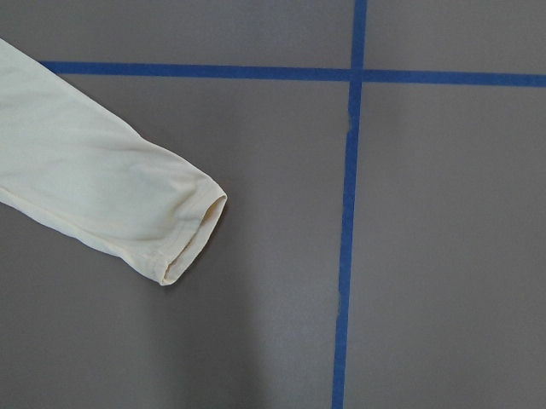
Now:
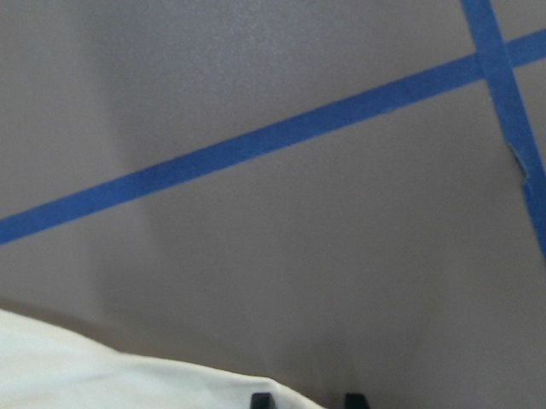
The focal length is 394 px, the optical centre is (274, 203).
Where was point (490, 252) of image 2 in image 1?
[324, 156]
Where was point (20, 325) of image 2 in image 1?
[105, 114]
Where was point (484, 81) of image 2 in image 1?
[348, 82]
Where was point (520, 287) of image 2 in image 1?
[331, 175]
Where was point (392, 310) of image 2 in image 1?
[274, 166]
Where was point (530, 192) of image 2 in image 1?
[349, 137]
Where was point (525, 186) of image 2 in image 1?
[348, 133]
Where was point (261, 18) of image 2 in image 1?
[266, 16]
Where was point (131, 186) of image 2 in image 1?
[180, 69]
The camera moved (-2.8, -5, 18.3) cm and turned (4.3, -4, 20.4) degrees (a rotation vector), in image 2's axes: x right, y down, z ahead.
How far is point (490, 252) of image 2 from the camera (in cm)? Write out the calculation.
In image 1: (324, 156)
Lens distortion: small
Corrected for the turn = (324, 156) rotated by (-4.3, 4, -20.4) degrees = (337, 166)
Shift in x = 337 − 490 = -153 px
Pixels from centre = 337 − 274 = 63 px
Depth = (focal length × move right − pixels from centre × move ahead) ÷ shift = (394 × (-2.8) − 63 × 18.3) ÷ (-153) = (-1103.2 − 1152.9) ÷ (-153) = -2256.1 ÷ (-153) = 14.7 cm
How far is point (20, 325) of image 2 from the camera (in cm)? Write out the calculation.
In image 1: (105, 114)
Lens distortion: small
Corrected for the turn = (105, 114) rotated by (-4.3, 4, -20.4) degrees = (123, 203)
Shift in y = 203 − 325 = -122 px
Pixels from centre = 203 − 203 = 0 px
Depth = (focal length × move down − pixels from centre × move ahead) ÷ shift = (394 × (-5) − 0 × 18.3) ÷ (-122) = (-1970 − 0) ÷ (-122) = -1970 ÷ (-122) = 16.1 cm
